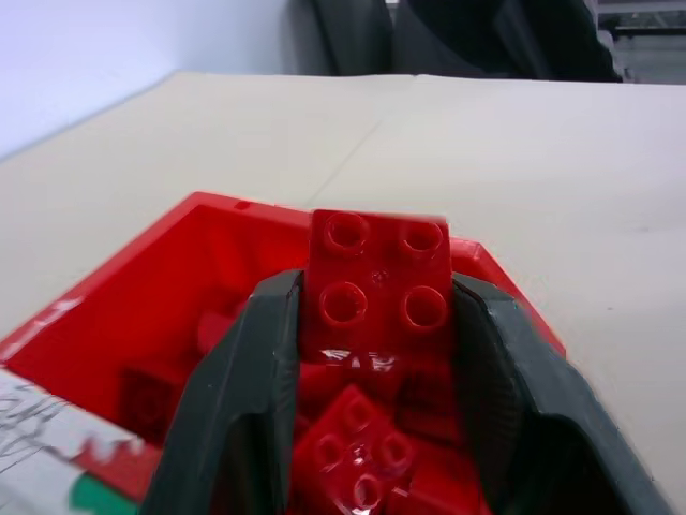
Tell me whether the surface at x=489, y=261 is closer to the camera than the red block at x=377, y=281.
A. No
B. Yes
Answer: A
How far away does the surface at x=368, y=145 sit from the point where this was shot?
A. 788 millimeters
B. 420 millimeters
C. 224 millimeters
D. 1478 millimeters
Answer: B
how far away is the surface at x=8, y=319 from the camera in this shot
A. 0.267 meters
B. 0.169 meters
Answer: A
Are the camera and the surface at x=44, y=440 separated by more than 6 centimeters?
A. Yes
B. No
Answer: A
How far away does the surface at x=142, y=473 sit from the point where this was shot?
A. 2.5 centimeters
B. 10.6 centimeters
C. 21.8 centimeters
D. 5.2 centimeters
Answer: B
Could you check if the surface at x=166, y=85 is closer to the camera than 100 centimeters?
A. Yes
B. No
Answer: A
